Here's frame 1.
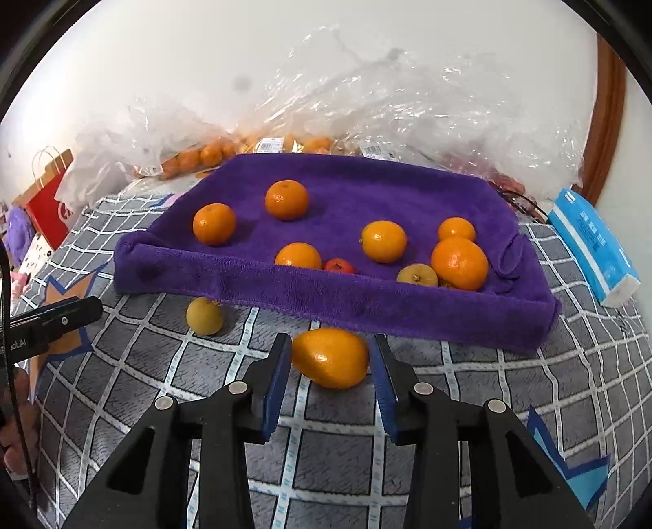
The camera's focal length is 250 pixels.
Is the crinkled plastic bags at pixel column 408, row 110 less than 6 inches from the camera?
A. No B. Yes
A
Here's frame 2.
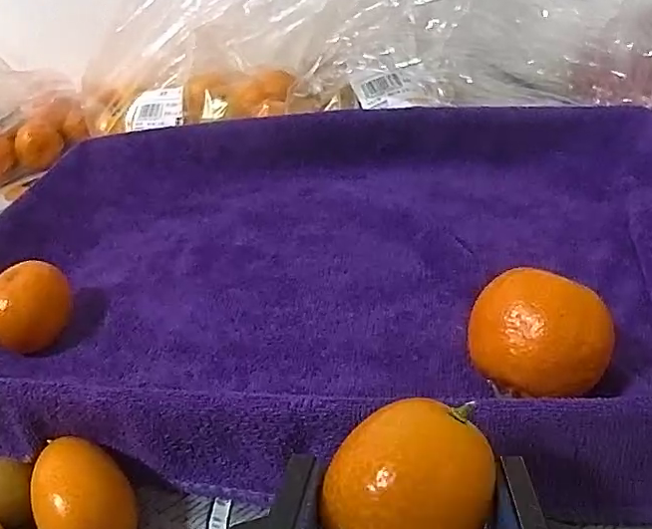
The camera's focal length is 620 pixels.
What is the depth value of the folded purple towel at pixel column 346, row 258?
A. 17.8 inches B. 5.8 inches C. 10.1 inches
C
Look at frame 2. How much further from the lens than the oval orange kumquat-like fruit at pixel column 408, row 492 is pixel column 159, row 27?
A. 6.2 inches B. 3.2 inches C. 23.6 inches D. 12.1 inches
D
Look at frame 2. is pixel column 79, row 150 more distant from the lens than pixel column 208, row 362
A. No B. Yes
B
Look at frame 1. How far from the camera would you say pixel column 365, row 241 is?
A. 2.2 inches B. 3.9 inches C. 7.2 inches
C
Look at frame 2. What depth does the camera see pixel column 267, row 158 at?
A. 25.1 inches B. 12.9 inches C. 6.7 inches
B
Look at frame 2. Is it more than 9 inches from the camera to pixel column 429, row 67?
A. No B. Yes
B
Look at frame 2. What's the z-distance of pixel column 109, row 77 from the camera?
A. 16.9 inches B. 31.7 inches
A
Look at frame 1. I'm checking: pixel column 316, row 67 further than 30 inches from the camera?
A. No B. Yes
A
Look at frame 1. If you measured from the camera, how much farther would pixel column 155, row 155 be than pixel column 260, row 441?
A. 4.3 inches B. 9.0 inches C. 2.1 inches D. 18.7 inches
B
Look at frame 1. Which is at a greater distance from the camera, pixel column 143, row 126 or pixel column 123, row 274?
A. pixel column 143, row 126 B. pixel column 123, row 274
A
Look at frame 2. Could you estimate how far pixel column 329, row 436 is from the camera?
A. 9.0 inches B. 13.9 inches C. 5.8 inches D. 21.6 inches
C
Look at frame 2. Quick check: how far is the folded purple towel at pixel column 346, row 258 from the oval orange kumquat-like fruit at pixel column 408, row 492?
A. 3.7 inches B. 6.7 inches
B
